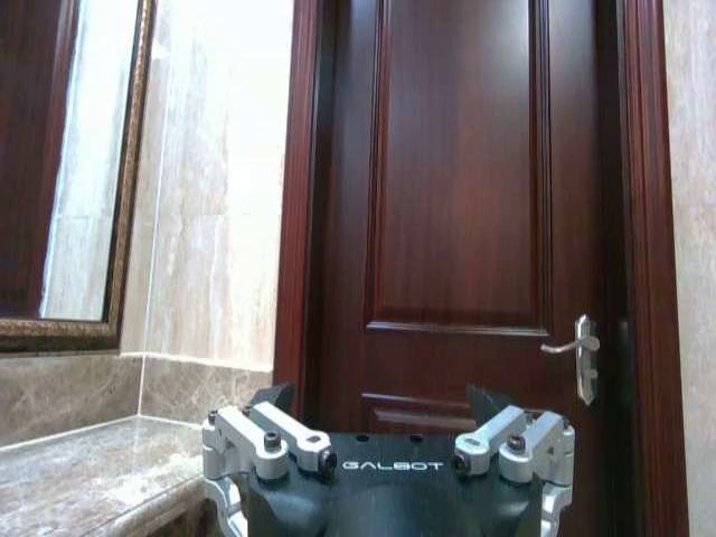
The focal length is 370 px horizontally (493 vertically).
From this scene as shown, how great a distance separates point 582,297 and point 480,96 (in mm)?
437

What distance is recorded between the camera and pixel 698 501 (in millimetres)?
655

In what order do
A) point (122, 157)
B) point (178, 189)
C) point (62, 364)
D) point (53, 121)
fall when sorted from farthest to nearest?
point (53, 121) > point (178, 189) > point (122, 157) > point (62, 364)

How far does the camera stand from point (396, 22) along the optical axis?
3.280 feet

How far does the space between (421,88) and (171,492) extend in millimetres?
866

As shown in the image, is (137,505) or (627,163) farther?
(627,163)

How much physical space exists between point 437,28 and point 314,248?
0.550 metres

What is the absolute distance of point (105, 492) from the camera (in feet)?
1.713

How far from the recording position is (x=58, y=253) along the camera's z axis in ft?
3.362

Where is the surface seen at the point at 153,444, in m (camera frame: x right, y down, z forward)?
(-0.421, 0.257, 0.732)

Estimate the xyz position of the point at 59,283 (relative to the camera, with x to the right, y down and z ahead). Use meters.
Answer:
(-0.844, 0.019, 1.011)

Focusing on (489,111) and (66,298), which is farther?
(66,298)

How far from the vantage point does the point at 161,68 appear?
1.005 metres

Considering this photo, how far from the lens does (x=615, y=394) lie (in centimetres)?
76.6

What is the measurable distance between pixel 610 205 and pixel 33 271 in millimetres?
1508

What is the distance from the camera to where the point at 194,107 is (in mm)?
1003

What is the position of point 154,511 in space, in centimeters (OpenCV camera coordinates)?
(-29.4, 25.2, 51.3)

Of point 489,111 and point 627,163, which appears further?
point 489,111

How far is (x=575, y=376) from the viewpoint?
80.8 cm

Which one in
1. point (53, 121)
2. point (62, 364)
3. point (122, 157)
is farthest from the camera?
point (53, 121)

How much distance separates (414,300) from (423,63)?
0.476 metres

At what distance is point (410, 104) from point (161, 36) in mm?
709

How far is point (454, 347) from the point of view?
2.876ft
